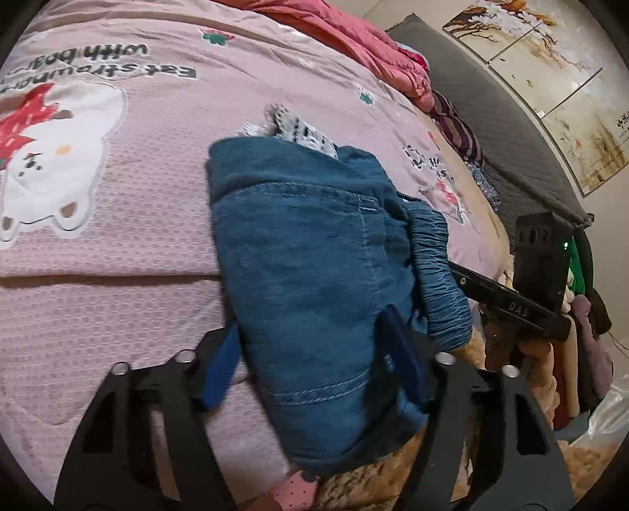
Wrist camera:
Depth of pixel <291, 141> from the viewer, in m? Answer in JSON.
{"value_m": 0.134}
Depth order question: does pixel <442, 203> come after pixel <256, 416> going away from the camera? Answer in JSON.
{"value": true}
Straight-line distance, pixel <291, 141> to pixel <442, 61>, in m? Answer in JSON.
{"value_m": 1.965}
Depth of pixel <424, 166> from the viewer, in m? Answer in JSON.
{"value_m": 0.397}
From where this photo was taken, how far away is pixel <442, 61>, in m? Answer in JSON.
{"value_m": 1.192}
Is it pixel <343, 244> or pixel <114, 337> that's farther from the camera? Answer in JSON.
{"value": "pixel <343, 244>"}
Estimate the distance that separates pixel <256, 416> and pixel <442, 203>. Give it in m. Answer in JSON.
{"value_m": 0.387}
